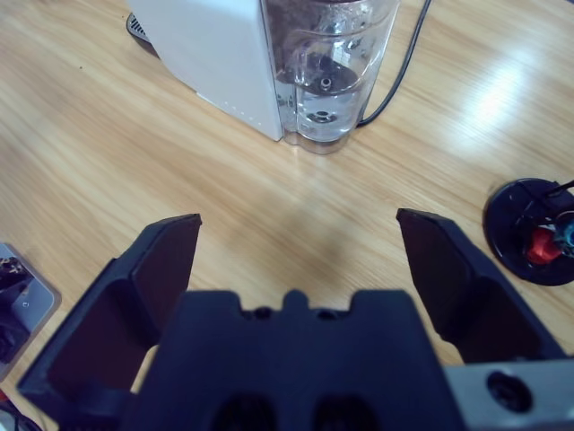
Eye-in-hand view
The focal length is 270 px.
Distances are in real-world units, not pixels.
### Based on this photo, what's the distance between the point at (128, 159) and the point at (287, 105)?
20.1 centimetres

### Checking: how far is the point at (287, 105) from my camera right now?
24.4 centimetres

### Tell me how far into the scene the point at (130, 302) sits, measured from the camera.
7.3 centimetres

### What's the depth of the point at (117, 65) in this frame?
34.6 centimetres

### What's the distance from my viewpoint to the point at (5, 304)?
25.1 centimetres

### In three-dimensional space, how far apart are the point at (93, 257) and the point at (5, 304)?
8.9 centimetres

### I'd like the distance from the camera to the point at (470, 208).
27.8 centimetres

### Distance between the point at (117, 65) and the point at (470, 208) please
46.6 centimetres

